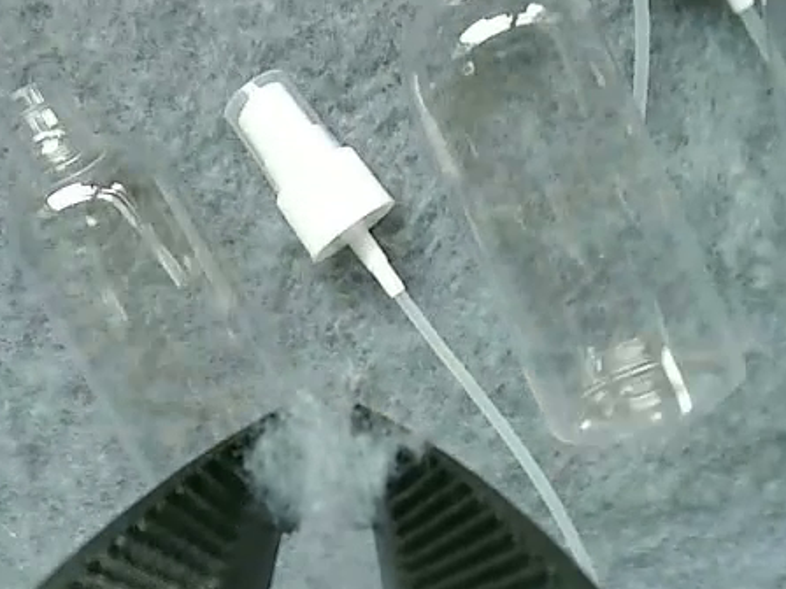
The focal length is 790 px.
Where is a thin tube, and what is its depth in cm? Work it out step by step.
Position in the image: (502, 426)
Edge pixels: (405, 293), (592, 562)
Size in the image = sqrt((592 - 405)^2 + (562 - 293)^2) = 328 px
Actual size ≈ 8.3 cm
Depth = focal length * actual size / size in the image = 790 * 8.3 / 328 = 20.0 cm
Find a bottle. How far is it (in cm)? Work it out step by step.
Position in the image: (528, 121)
Edge pixels: (464, 207), (642, 131)
Size in the image = sqrt((642 - 464)^2 + (207 - 131)^2) = 194 px
Actual size ≈ 4.4 cm
Depth = focal length * actual size / size in the image = 790 * 4.4 / 194 = 17.9 cm
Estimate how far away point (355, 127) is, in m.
0.197
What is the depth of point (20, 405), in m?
0.217
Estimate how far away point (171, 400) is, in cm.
21.1
